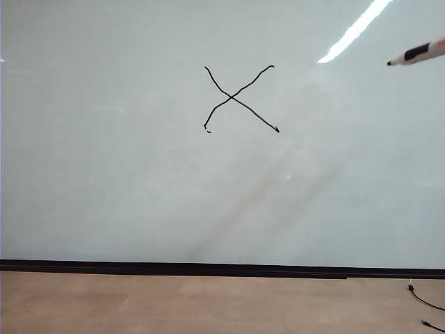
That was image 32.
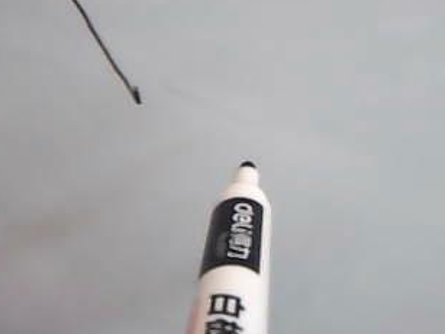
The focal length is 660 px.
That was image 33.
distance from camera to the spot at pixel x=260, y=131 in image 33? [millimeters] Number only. 346
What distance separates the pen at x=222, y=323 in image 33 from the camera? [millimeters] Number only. 101
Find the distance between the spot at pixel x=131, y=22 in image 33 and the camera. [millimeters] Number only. 351
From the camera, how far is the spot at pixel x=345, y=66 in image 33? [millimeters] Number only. 321
